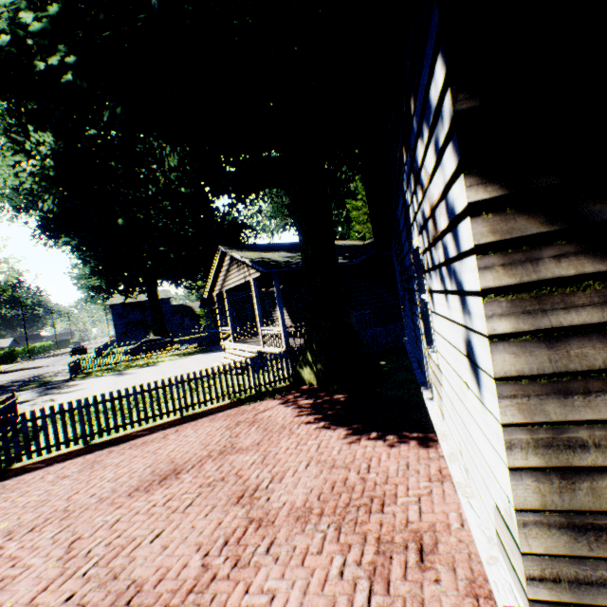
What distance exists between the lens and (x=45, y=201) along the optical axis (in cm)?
841

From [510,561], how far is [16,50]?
38.9 ft

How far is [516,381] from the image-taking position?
1.58m

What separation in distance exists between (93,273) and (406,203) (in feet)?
168

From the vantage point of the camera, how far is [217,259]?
17.6 meters

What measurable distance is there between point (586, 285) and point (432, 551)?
3.41 m

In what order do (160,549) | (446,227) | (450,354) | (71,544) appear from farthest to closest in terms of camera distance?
(71,544)
(160,549)
(450,354)
(446,227)

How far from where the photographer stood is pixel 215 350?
1037 inches

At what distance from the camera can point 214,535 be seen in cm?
414

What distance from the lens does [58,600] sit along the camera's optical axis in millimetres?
3494

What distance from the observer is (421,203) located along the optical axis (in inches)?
120

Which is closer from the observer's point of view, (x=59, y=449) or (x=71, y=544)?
(x=71, y=544)

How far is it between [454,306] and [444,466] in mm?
3848

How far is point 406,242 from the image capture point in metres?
5.32

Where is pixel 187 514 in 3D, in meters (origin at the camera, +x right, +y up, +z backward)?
(-1.79, -3.26, -4.68)

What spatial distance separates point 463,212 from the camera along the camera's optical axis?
170cm

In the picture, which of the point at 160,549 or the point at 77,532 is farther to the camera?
the point at 77,532

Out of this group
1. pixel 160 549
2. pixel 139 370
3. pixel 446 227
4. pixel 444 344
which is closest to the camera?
pixel 446 227

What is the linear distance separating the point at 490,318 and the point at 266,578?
3722 millimetres

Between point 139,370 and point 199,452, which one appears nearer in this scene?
point 199,452

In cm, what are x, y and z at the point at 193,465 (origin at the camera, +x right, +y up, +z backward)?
(-225, -332, -623)

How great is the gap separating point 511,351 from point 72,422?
10.3 meters

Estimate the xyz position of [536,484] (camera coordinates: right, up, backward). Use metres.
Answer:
(1.21, -0.94, -1.58)
